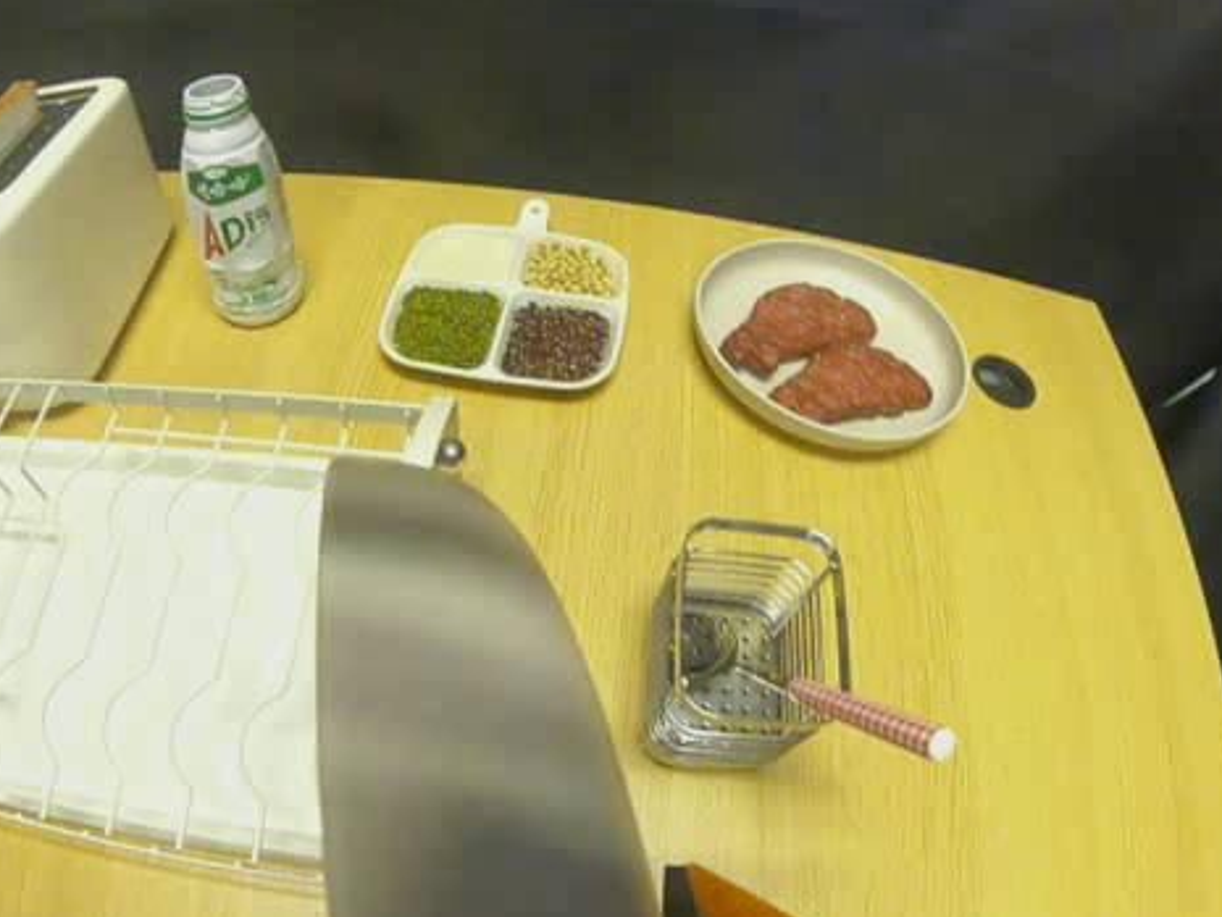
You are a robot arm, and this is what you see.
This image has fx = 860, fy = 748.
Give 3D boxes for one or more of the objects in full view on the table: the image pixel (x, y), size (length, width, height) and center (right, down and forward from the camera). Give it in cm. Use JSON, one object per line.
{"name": "wire mesh basket", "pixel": [745, 610], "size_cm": [15.8, 10.5, 7.5], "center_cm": [7.0, 8.6, 41.4]}

